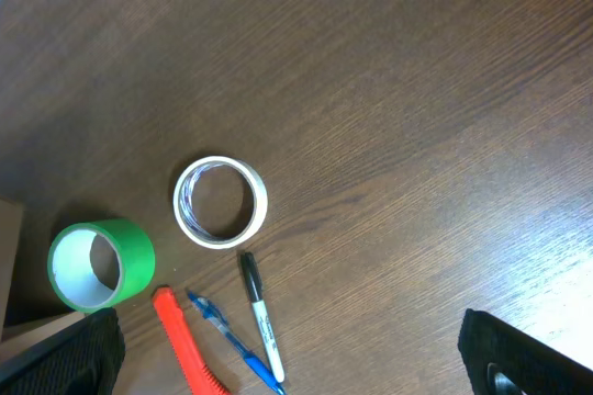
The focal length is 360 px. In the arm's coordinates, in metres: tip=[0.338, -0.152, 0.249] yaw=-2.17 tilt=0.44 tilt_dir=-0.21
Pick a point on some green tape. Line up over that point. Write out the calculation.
Green tape: pixel (84, 292)
Where the gripper would land: (341, 226)
Offset right in the picture ≈ -0.266 m
Offset up in the picture ≈ -0.075 m
Picture right, in the arm's axes = (cos(yaw), sin(yaw)) = (cos(-2.17), sin(-2.17)) = (-0.564, -0.826)
Picture up, in the arm's axes = (-sin(yaw), cos(yaw)) = (0.826, -0.564)
Move = offset right * picture right + offset up * picture up = -0.266 * (-0.564, -0.826) + (-0.075) * (0.826, -0.564) = (0.088, 0.262) m
Target = tip + move = (0.338, -0.152) + (0.088, 0.262) = (0.426, 0.110) m
Length of the move = sqrt(0.088^2 + 0.262^2) = 0.276 m
Already lined up (within 0.02 m)? 0.276 >= 0.02, so no
